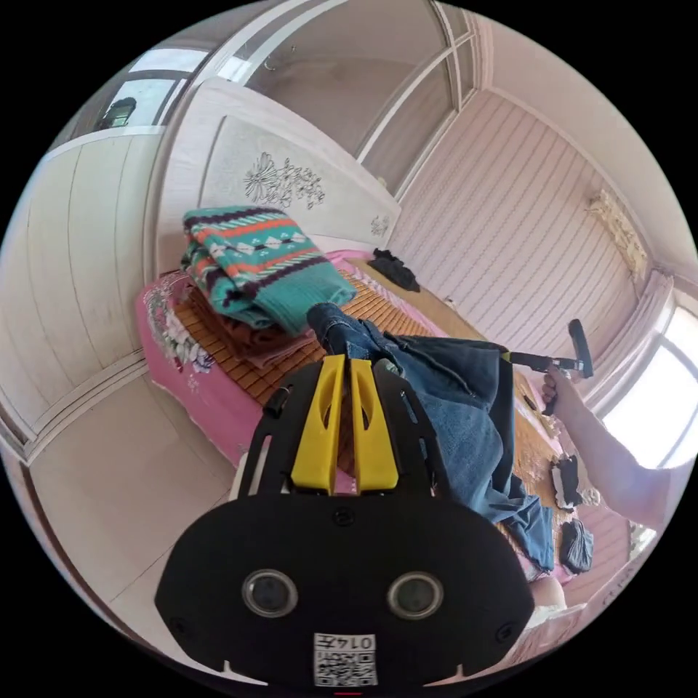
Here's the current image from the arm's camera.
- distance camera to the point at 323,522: 0.044 m.
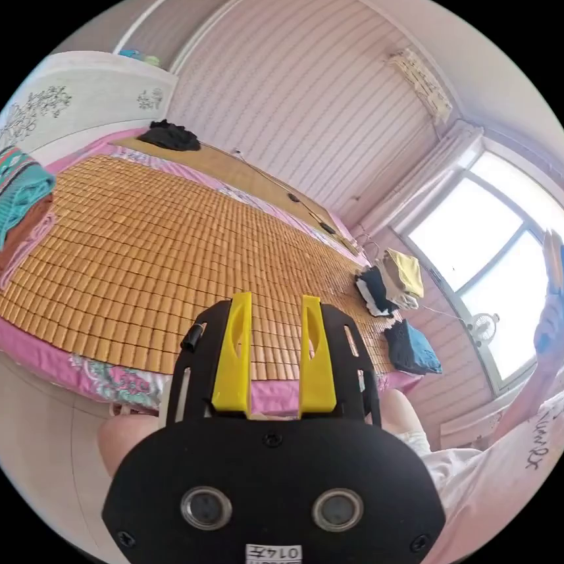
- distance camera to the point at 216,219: 0.702 m.
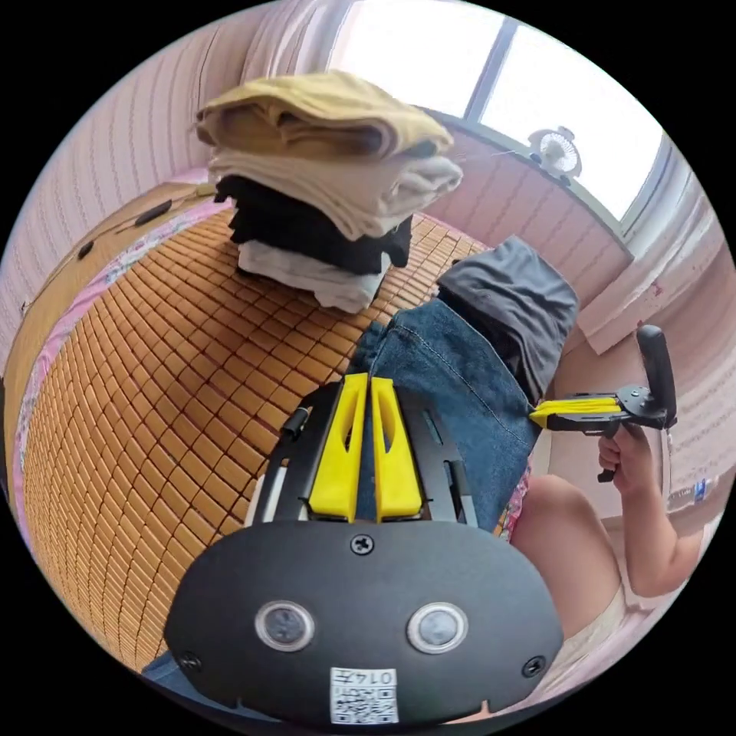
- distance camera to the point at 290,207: 0.202 m.
